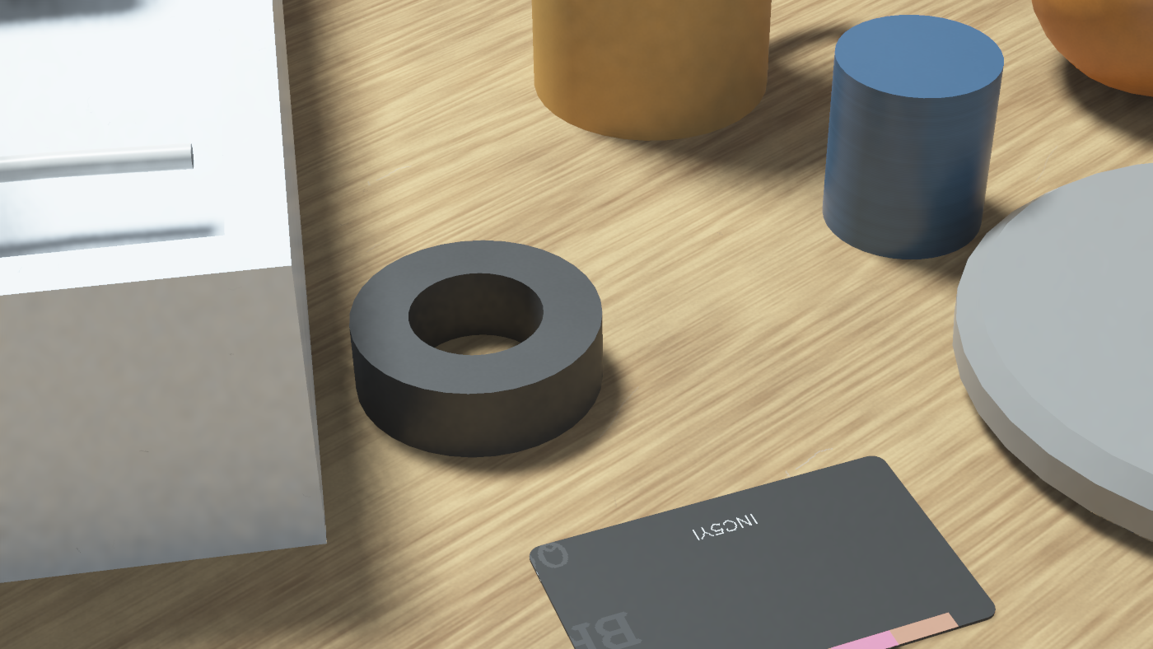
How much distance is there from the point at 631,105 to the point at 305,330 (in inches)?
5.63

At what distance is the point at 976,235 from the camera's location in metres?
0.507

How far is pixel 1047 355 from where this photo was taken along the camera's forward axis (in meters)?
0.438

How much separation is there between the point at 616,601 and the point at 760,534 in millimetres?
37

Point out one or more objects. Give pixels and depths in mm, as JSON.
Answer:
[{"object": "card", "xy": [767, 571], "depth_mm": 408}]

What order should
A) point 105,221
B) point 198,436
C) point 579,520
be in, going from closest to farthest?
point 198,436
point 579,520
point 105,221

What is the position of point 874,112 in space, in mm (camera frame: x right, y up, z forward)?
(74, 53, 477)

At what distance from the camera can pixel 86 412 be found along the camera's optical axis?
38.6 centimetres

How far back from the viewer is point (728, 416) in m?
0.450

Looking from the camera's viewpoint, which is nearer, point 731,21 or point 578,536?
point 578,536

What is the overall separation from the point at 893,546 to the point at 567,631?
7.4 cm

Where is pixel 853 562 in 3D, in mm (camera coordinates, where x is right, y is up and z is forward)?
(59, -51, 410)

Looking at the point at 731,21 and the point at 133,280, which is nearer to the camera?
the point at 133,280

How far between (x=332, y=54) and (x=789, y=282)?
0.177 m

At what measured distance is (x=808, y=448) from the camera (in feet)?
1.445

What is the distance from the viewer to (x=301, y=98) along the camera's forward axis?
56.7 cm

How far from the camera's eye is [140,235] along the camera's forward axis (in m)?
0.507

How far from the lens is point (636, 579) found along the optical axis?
407mm
